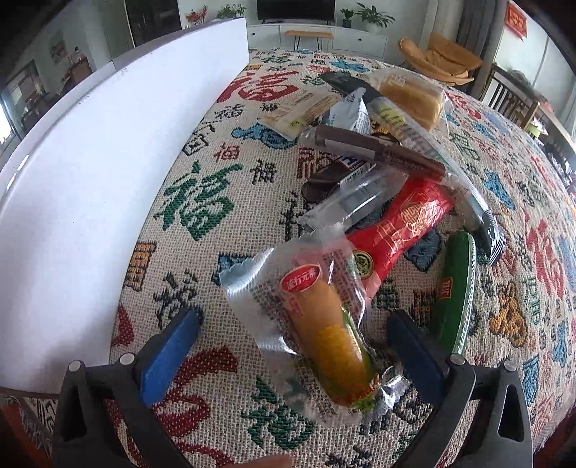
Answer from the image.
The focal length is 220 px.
1. Tell me the distance between the camera and point column 232, row 422. (in inches) Digits only.
3.3
2. Need the closer of point column 258, row 374 and point column 440, row 252 to the camera.
point column 258, row 374
3. which one is more distant point column 217, row 134 or point column 464, row 195
point column 217, row 134
4. I want to know how far point column 261, row 106 is from the camera. (in inches) Digits only.
8.1
5. What depth does the camera see point column 208, row 304 at, in inches? Digits only.
4.5
6. Work out how far point column 258, row 374 is from point column 464, row 195. (in inches) Digits only.
7.0
7. Find the distance between point column 261, row 106 and point column 440, row 252. (in inches) Digits only.
8.7
